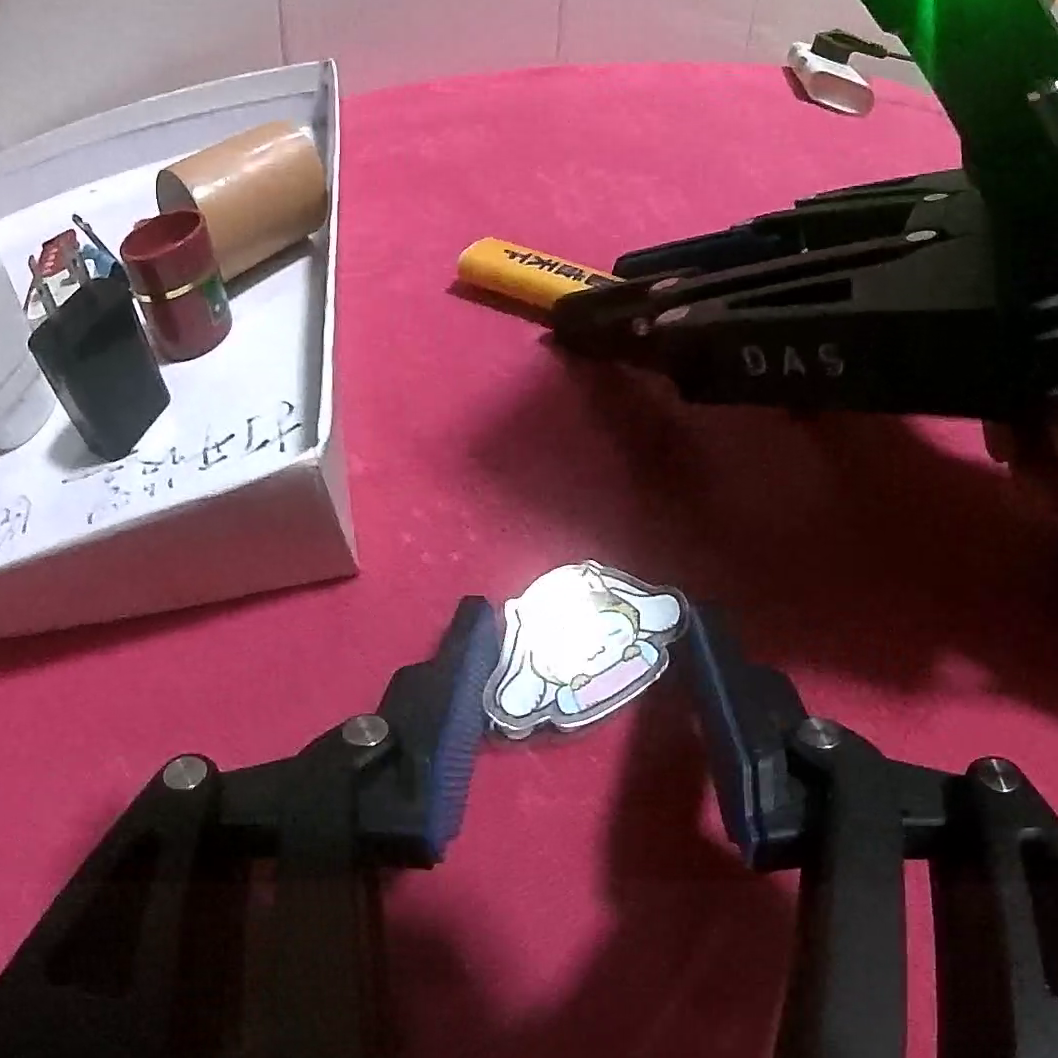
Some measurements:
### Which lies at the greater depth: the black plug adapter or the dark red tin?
The dark red tin.

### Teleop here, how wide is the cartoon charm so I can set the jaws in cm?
3 centimetres.

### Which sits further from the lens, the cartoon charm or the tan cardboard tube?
The tan cardboard tube.

